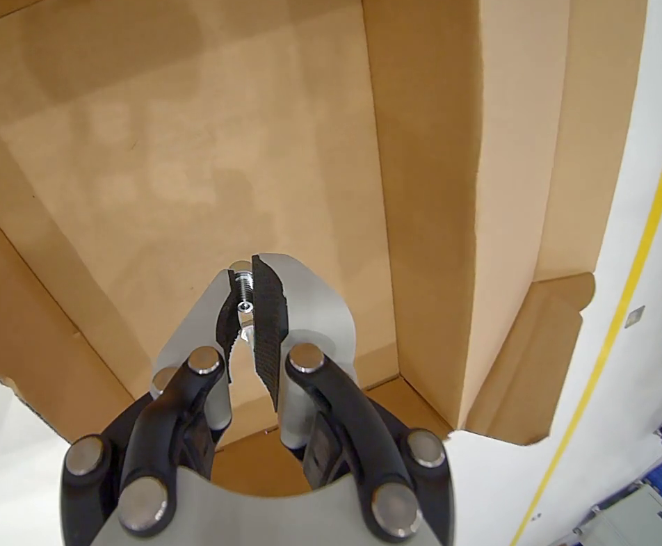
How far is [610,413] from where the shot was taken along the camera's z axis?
2718 millimetres

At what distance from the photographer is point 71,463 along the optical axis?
59 mm

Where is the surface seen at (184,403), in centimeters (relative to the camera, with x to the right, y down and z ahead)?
(-3.4, 3.0, 7.3)

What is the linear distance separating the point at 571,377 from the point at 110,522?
2.593 meters

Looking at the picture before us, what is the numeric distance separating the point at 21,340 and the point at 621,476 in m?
5.654

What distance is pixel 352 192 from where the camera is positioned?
0.675 ft

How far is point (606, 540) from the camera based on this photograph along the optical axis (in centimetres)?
439.1

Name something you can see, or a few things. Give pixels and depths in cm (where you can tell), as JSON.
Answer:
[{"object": "box", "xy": [422, 131], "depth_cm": 17.0}, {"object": "small metal screw", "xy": [241, 288]}]

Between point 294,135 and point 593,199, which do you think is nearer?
point 294,135

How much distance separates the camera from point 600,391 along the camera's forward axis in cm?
240.9

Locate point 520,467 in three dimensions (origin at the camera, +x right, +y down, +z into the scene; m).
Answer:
(1.431, 1.480, 2.689)

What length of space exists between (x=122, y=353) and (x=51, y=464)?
0.415 ft

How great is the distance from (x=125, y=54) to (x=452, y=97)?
140 mm

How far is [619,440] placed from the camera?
3.196 meters

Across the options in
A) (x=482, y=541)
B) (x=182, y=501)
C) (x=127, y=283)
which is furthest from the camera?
(x=482, y=541)

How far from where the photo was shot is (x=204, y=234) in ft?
0.591

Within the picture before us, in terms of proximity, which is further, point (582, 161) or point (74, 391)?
point (582, 161)

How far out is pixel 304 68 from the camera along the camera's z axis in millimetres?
163
